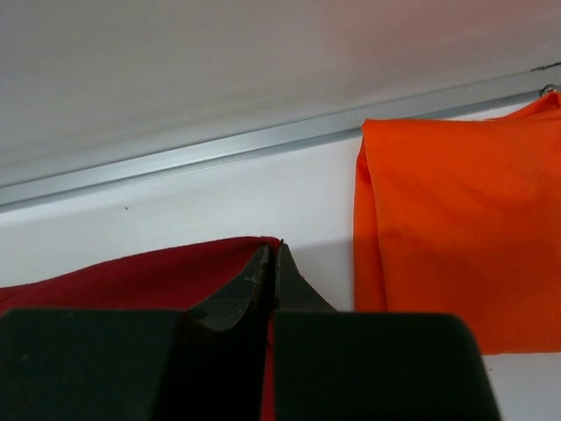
Query: From where this photo was taken, how far away is the metal rail at x=219, y=145? Give it in m. Answer in JSON.
Result: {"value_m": 0.361}
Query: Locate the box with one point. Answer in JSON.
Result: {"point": null}
